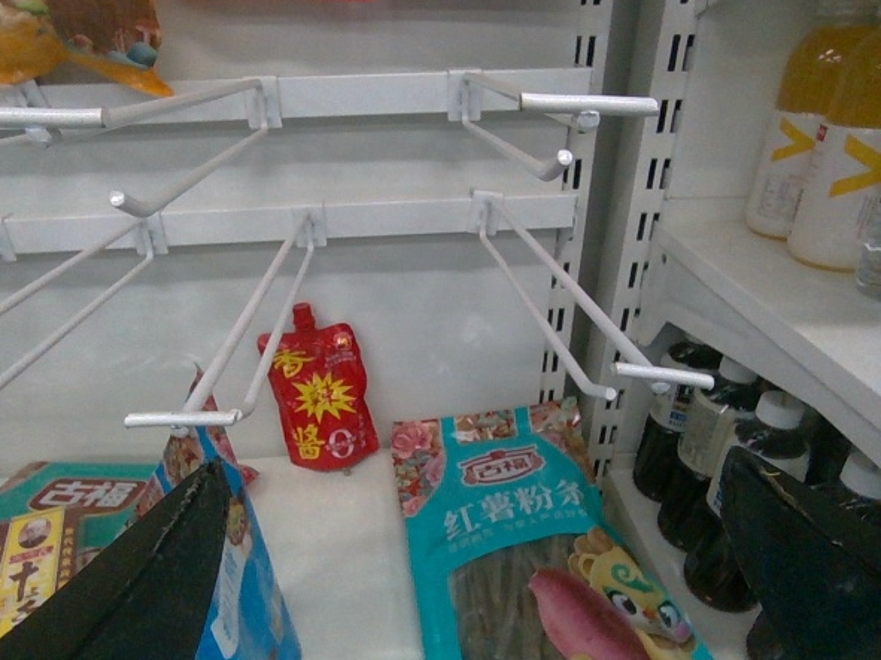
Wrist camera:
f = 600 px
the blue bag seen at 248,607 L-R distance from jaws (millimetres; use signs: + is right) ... -111
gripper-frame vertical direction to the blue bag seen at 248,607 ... down
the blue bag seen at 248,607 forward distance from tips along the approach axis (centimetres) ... 16
